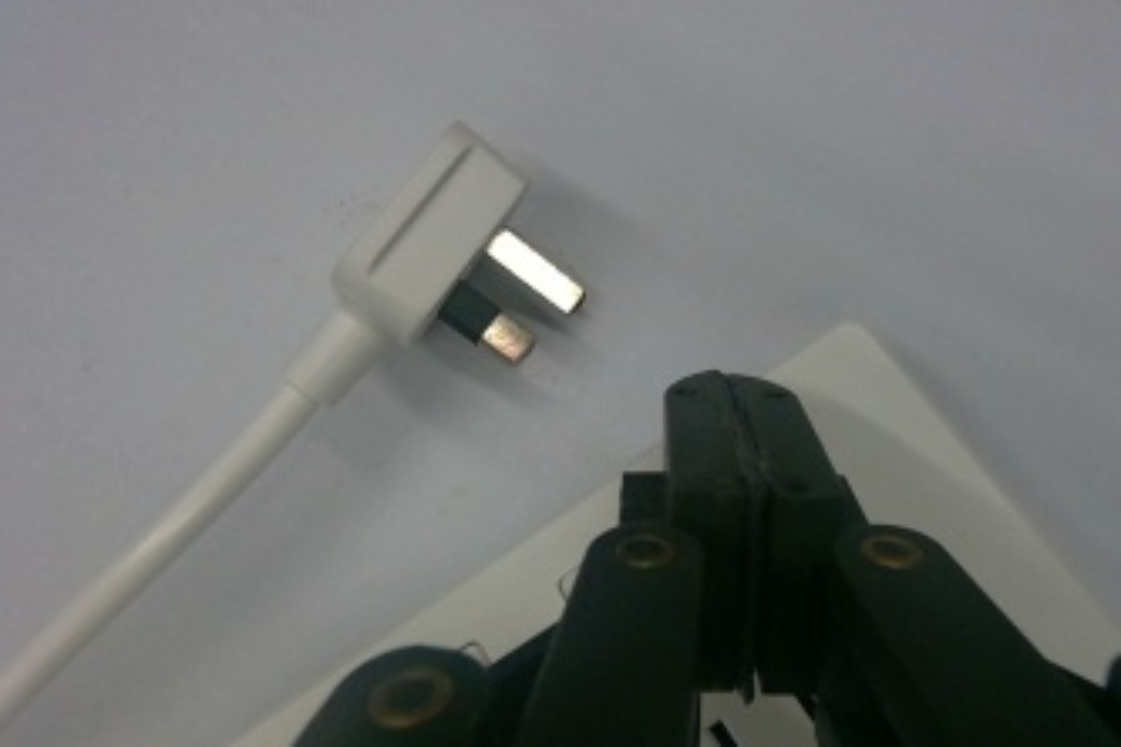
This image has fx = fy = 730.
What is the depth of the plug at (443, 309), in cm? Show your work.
Actual size ~ 3.3 cm
Endpoints: (358, 239), (509, 362)
Size in the image = sqrt((509 - 358)**2 + (362 - 239)**2) = 195 px
Depth = focal length * actual size / size in the image = 730 * 3.3 / 195 = 12.4 cm
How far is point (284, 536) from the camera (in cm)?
14.2
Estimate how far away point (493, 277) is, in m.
0.149
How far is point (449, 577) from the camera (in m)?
0.137
